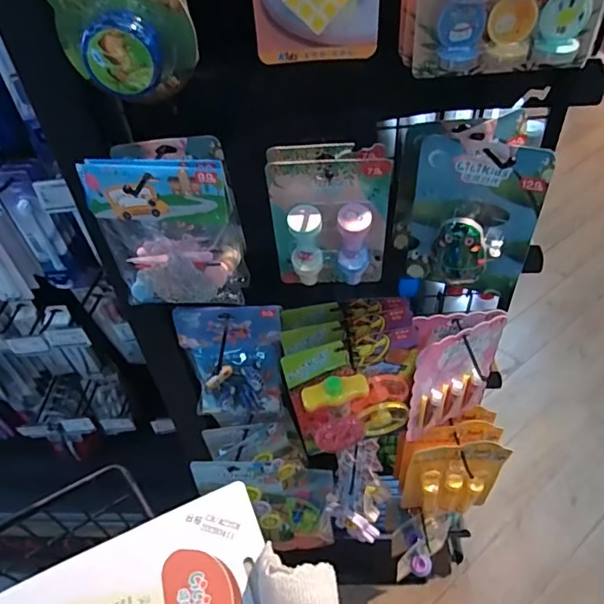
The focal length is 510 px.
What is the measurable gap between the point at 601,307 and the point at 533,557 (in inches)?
48.29

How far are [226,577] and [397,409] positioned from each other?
1.254ft

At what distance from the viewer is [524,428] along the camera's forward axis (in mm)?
1717

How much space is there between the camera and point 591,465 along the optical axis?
163.5 centimetres

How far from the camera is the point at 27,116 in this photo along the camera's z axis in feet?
2.537

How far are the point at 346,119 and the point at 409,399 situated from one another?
0.340 metres

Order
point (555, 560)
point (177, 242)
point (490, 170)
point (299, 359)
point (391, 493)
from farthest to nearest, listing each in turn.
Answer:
point (555, 560) > point (391, 493) > point (299, 359) > point (177, 242) > point (490, 170)

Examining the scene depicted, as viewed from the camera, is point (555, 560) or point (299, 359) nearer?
point (299, 359)

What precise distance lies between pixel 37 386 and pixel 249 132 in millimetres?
1039

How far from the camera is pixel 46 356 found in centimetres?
119.0

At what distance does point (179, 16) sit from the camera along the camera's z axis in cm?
36.5

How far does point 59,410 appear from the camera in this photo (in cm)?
122.8

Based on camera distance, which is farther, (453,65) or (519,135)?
(519,135)

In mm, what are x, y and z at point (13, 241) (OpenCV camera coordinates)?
(-493, -104, 865)

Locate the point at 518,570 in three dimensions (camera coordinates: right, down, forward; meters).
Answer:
(0.592, 0.733, 1.384)

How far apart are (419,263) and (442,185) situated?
84 mm

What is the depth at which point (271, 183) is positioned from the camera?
1.279 ft

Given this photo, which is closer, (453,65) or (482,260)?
(453,65)

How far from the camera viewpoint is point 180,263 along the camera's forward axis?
45.2 cm

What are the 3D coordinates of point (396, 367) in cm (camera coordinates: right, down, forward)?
(11.1, 7.6, 58.9)

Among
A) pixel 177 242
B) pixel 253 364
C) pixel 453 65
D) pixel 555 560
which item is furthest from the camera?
pixel 555 560

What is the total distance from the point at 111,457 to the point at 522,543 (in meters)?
1.167

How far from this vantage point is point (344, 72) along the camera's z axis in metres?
0.457
